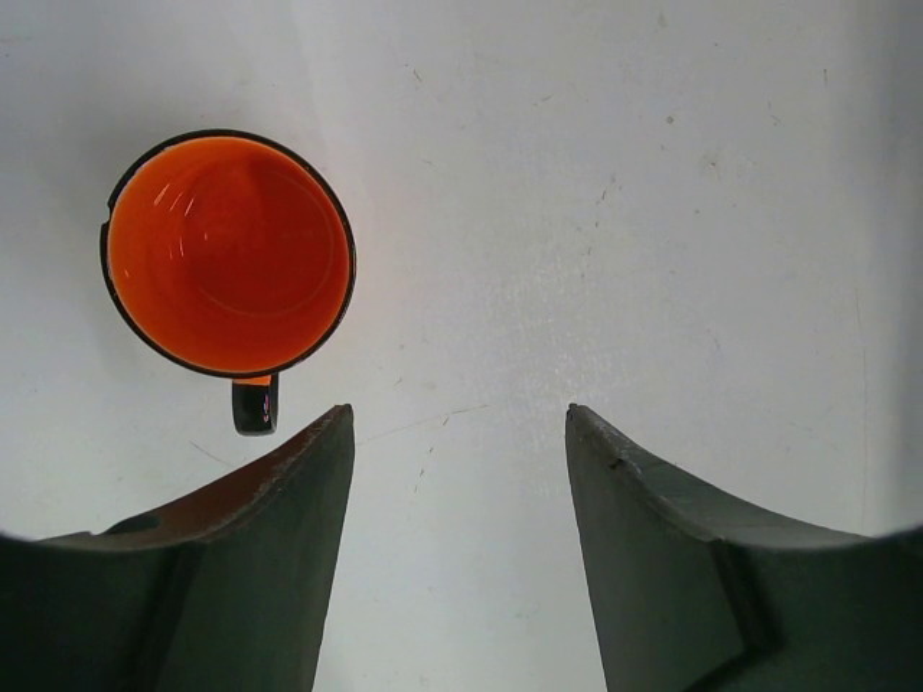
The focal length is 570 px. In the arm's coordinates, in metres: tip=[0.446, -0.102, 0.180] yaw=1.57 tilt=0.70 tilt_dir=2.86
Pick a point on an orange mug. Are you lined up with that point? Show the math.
Orange mug: at (228, 248)
Going straight down, the gripper lands at: (395, 319)
Offset right in the image ~ -0.081 m
Offset up in the image ~ 0.040 m
Image right, in the arm's axes = (cos(yaw), sin(yaw)) = (cos(1.57), sin(1.57)) = (0.001, 1.000)
Image up, in the arm's axes = (-sin(yaw), cos(yaw)) = (-1.000, 0.001)
Move = offset right * image right + offset up * image up = -0.081 * (0.001, 1.000) + 0.040 * (-1.000, 0.001) = (-0.040, -0.081) m
Goal = tip + move = (0.446, -0.102) + (-0.040, -0.081) = (0.406, -0.183) m
Length of the move = sqrt((-0.040)**2 + (-0.081)**2) = 0.090 m
Lined up (within 0.02 m)? 0.090 >= 0.02, so no
